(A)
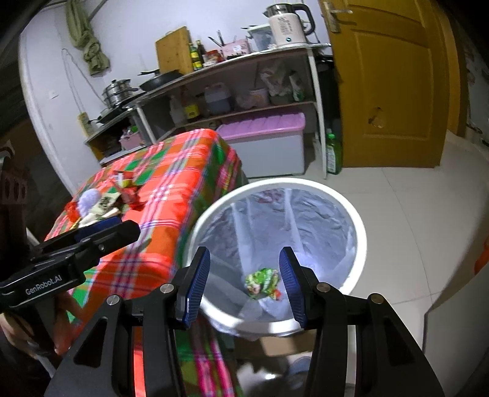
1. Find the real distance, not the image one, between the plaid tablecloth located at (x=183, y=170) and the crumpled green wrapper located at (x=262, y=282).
Just about 26.3 cm.
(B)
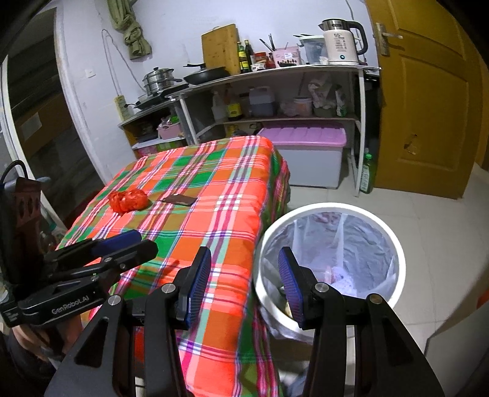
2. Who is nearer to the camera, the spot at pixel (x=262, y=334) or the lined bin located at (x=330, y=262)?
the spot at pixel (x=262, y=334)
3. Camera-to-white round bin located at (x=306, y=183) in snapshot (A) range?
I'd estimate 29.0 cm.
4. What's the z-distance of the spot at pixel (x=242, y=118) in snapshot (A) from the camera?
It's about 115.2 cm away.
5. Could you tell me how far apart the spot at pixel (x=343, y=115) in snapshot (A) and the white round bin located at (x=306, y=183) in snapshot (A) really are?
Close to 80.0 cm.
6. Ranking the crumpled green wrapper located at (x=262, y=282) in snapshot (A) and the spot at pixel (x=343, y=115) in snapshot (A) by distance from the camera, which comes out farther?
The spot at pixel (x=343, y=115) in snapshot (A), I'd say.
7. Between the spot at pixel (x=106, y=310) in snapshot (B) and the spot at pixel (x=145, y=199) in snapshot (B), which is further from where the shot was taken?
Farther: the spot at pixel (x=145, y=199) in snapshot (B)
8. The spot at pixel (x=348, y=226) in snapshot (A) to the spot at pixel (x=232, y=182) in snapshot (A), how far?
Around 32.0 cm, point to point.
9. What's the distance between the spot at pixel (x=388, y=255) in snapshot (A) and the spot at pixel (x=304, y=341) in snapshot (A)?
I get 52.1 cm.
